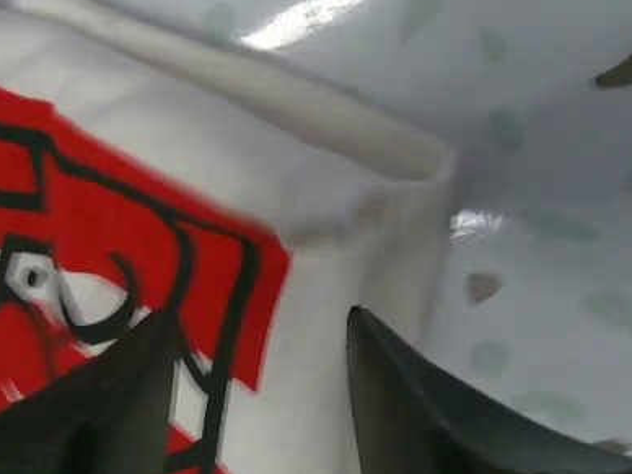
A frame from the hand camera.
more distant: the spot at pixel [127, 287] or the spot at pixel [606, 274]:
spot at pixel [127, 287]
the spot at pixel [411, 72] z distance from camera (centimetres):
15.7
the spot at pixel [87, 95] distance from lens (centimetres):
16.9
